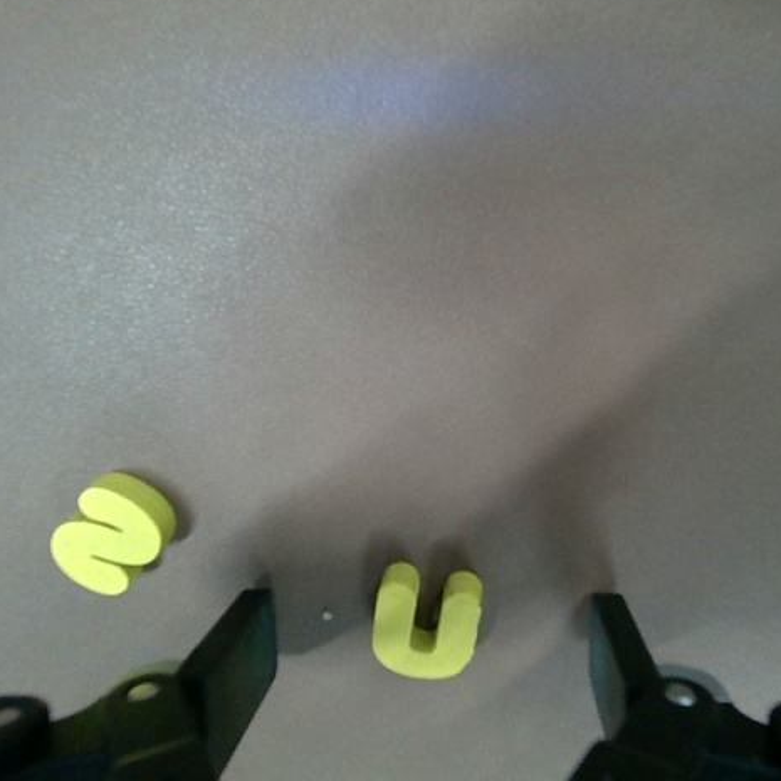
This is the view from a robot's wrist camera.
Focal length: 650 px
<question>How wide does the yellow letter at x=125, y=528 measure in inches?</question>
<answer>1.0 inches</answer>
